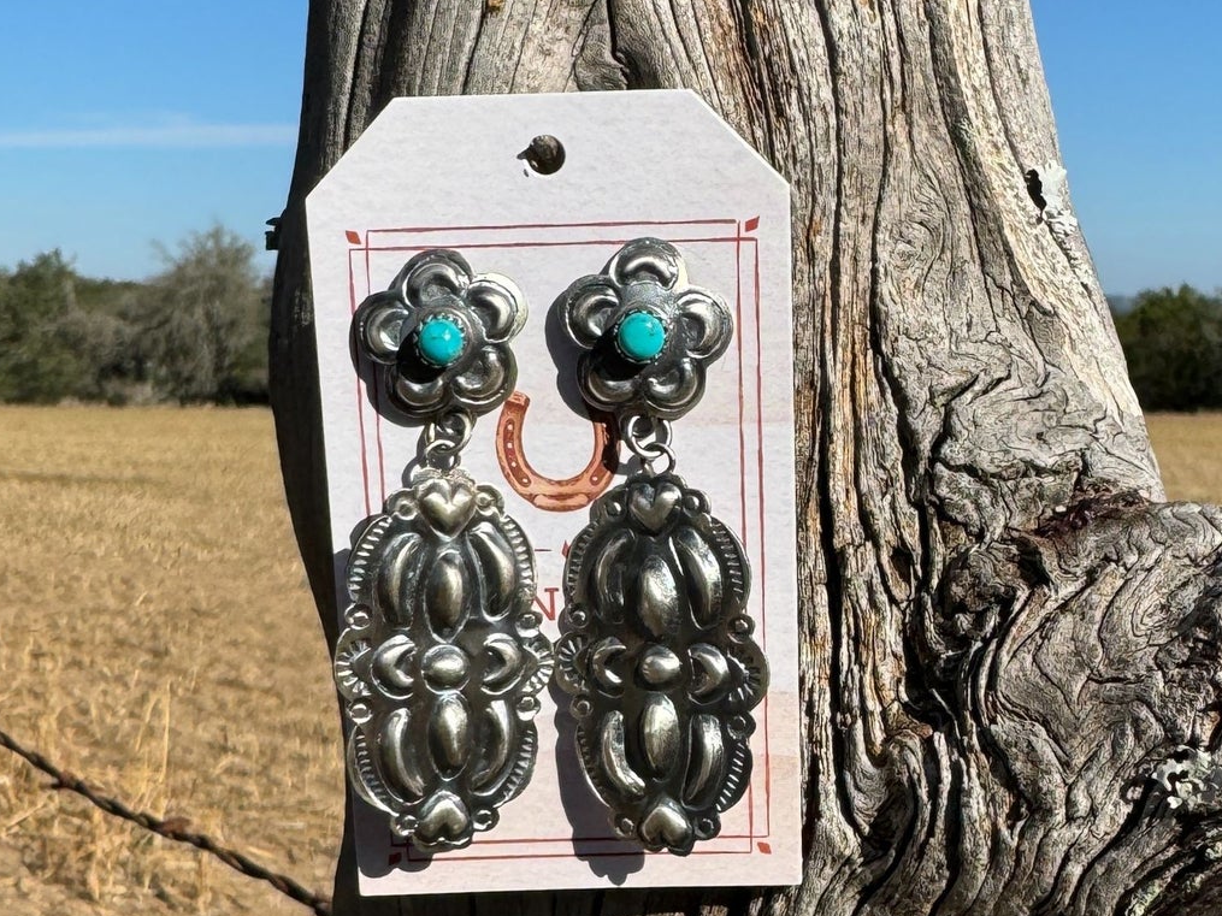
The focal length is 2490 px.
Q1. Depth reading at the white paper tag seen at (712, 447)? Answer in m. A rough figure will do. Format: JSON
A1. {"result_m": 0.28}

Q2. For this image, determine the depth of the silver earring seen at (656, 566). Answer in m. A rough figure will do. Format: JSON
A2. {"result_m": 0.28}

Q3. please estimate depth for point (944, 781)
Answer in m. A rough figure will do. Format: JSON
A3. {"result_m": 0.27}

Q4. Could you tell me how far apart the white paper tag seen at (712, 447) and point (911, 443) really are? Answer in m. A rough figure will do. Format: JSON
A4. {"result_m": 0.02}

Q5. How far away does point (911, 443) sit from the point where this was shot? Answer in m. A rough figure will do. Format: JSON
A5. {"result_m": 0.28}

